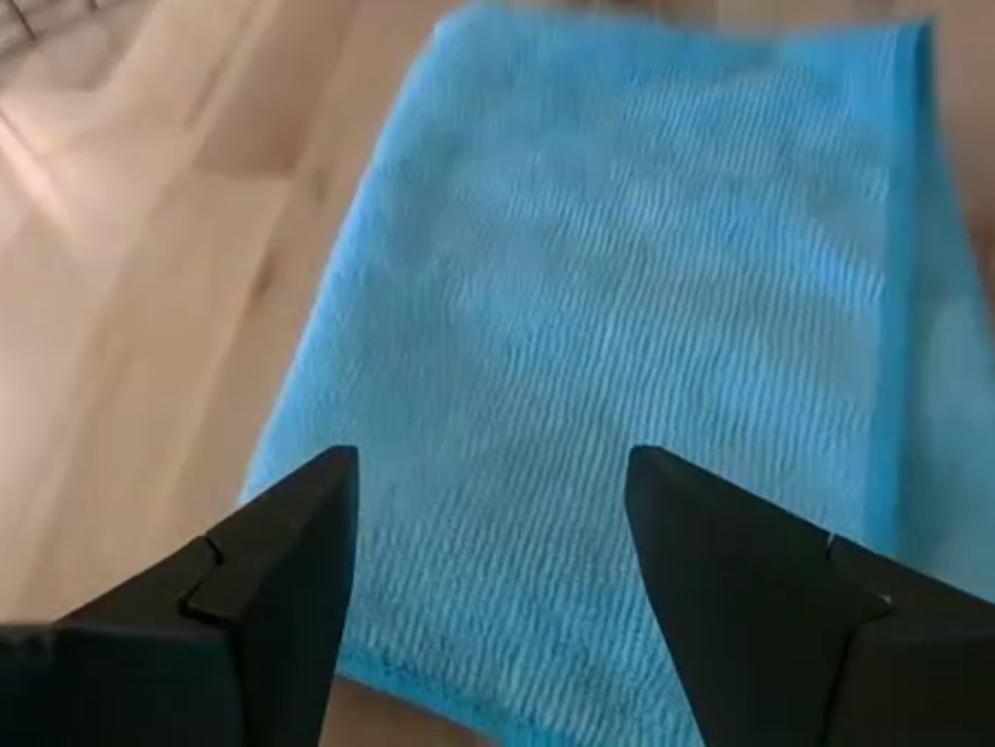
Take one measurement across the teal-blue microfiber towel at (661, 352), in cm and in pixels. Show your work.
Physical size: about 18.4 cm
Edge pixels: (251, 466), (973, 267)
Size in the image = sqrt((973 - 251)^2 + (466 - 267)^2) = 749 px
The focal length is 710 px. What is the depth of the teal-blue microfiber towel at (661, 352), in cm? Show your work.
Distance from the camera = focal length * physical size / size in the image = 710 * 18.4 / 749 = 17.4 cm
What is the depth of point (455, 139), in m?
0.21
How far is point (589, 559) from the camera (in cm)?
14.6
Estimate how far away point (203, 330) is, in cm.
19.9
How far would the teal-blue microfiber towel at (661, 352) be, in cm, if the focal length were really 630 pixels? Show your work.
Distance from the camera = focal length * physical size / size in the image = 630 * 18.4 / 749 = 15.5 cm
